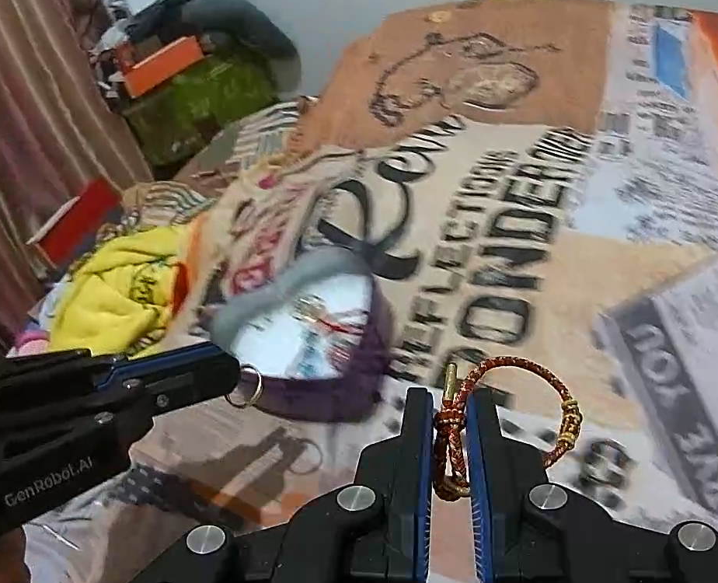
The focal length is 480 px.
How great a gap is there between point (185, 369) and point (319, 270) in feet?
0.424

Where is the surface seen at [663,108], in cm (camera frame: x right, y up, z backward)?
(33.2, 20.8, -42.8)

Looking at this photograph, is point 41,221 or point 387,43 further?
point 41,221

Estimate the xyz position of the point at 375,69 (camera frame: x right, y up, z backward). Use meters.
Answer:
(0.015, 0.323, -0.650)

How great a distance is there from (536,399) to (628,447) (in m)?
0.050

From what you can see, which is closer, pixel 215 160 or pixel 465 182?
pixel 465 182

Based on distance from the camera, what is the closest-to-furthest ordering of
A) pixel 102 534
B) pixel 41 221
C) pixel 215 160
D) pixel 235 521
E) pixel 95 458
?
pixel 95 458
pixel 235 521
pixel 102 534
pixel 215 160
pixel 41 221

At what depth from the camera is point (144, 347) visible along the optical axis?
0.529 metres

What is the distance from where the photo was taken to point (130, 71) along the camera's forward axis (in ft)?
4.533

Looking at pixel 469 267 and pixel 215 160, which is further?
pixel 215 160

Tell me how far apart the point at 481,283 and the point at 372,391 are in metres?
0.085

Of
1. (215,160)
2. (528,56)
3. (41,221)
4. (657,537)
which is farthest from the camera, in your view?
(41,221)

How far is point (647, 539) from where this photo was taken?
0.062 m

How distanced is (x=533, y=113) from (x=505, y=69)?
0.481 feet

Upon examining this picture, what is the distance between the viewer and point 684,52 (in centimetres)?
46.8

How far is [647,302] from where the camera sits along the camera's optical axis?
0.210 metres

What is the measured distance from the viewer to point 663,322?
0.202 metres

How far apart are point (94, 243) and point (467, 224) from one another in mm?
1117

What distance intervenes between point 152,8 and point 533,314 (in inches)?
68.97

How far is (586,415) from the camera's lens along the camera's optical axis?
198 mm

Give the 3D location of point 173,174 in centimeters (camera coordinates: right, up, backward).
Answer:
(-76.6, 46.3, -181.4)

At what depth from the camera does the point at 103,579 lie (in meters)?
0.212

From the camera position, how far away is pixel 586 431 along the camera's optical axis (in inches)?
7.60
